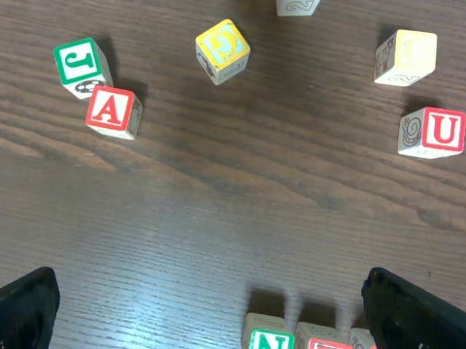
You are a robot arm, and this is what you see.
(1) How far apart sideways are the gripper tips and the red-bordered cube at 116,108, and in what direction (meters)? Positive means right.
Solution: -0.065
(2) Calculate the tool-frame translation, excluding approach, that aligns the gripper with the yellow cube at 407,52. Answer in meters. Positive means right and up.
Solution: (0.145, 0.052)
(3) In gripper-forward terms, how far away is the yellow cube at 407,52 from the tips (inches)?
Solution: 6.8
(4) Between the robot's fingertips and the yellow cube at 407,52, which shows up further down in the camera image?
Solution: the robot's fingertips
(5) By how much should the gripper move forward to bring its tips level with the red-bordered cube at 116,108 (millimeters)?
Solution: 150
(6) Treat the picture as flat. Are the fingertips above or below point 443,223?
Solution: below
